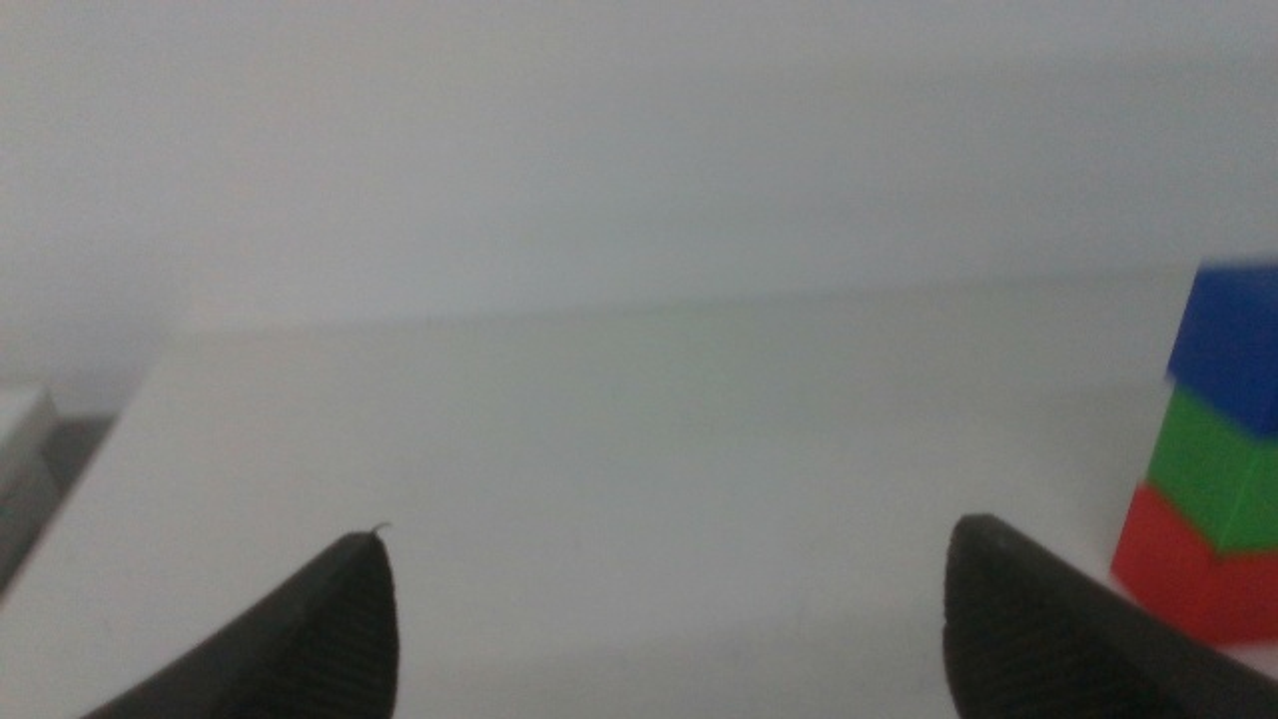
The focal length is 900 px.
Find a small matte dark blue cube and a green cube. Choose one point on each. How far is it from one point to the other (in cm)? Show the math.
Small matte dark blue cube: at (1223, 366), depth ~ 31.9 cm
Green cube: at (1213, 466), depth ~ 33.0 cm
Gap in the image plane ~ 3.6 cm
Depth gap = 33.0 - 31.9 = 1.1 cm
Distance = sqrt(gap in the image plane**2 + depth gap**2) = sqrt(3.6**2 + 1.1**2) = 3.8 cm
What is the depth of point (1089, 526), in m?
0.43
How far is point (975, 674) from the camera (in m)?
0.11
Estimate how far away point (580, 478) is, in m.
0.47
